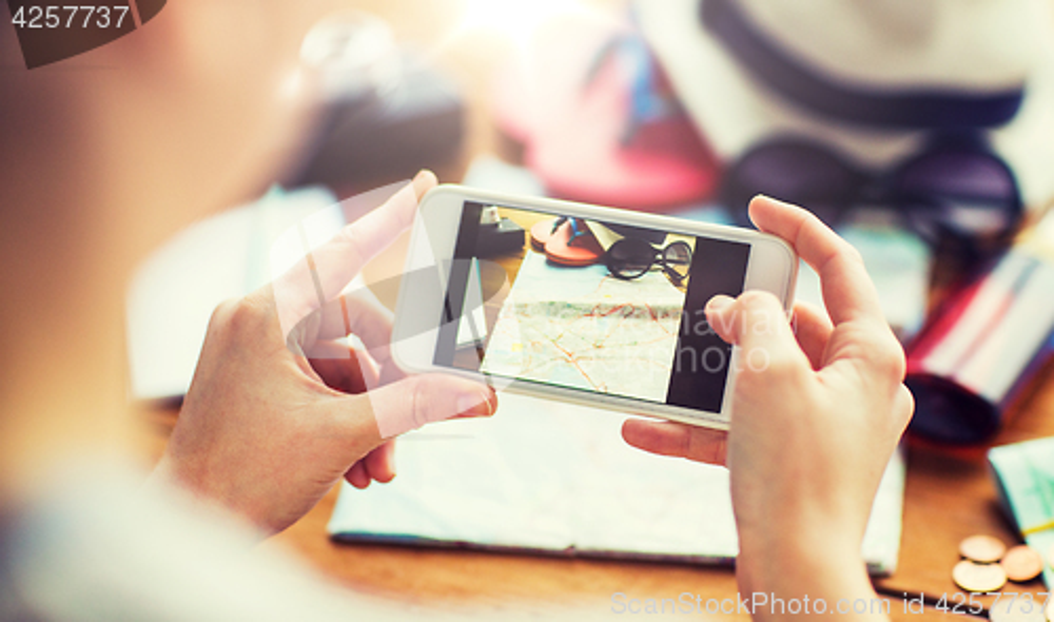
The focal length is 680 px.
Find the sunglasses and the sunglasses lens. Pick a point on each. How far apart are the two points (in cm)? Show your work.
Sunglasses: at (907, 188), depth ≈ 31.5 cm
Sunglasses lens: at (791, 180), depth ≈ 32.4 cm
Gap in the image plane ≈ 5.1 cm
Depth gap = 32.4 - 31.5 = 0.9 cm
Straight-line distance = √(gap in the image plane² + depth gap²) = √(5.1² + 0.9²) = 5.2 cm
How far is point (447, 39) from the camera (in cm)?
34.8
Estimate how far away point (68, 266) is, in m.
0.303
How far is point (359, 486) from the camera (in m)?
0.255
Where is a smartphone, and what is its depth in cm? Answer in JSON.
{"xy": [578, 300], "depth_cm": 22.2}
